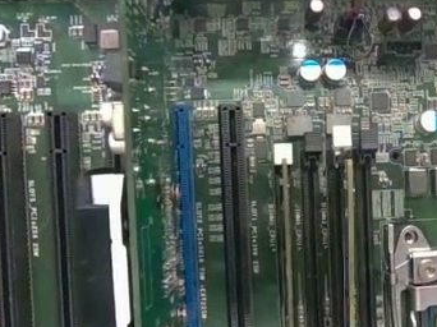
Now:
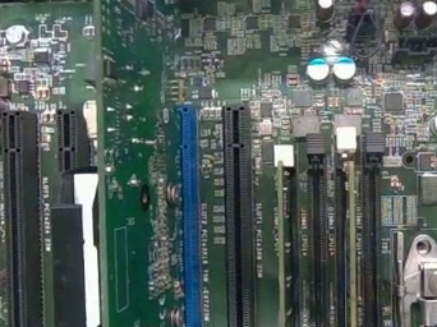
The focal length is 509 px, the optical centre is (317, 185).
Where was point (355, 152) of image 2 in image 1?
[351, 150]
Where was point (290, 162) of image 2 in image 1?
[290, 160]
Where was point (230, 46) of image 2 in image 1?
[221, 47]
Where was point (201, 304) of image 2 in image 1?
[198, 302]
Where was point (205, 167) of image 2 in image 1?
[199, 167]
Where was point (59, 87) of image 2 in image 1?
[44, 88]
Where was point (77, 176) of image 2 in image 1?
[95, 177]
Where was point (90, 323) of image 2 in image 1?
[119, 322]
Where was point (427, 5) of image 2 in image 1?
[412, 11]
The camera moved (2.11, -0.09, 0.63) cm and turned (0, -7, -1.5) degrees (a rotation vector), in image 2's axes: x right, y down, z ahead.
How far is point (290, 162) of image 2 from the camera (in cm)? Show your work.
Match in image 1: (290, 160)
Lens distortion: small
Corrected for the turn = (290, 160) rotated by (0, 7, 1.5) degrees = (353, 160)
Disparity in x = 353 - 290 = 63 px
Pixels from centre = 353 - 317 = 36 px
Depth = (focal length × move right - pixels from centre × move ahead) / disparity = (509 × 2.11 - 36 × 0.63) / 63 = (1073.99 - 22.68) / 63 = 1051.31 / 63 = 16.7 cm
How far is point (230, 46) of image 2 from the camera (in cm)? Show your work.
Match in image 1: (221, 47)
Lens distortion: small
Corrected for the turn = (221, 47) rotated by (0, 7, 1.5) degrees = (288, 47)
Disparity in x = 288 - 230 = 58 px
Pixels from centre = 288 - 317 = -29 px
Depth = (focal length × move right - pixels from centre × move ahead) / disparity = (509 × 2.11 - (-29) × 0.63) / 58 = (1073.99 - (-18.27)) / 58 = 1092.26 / 58 = 18.8 cm
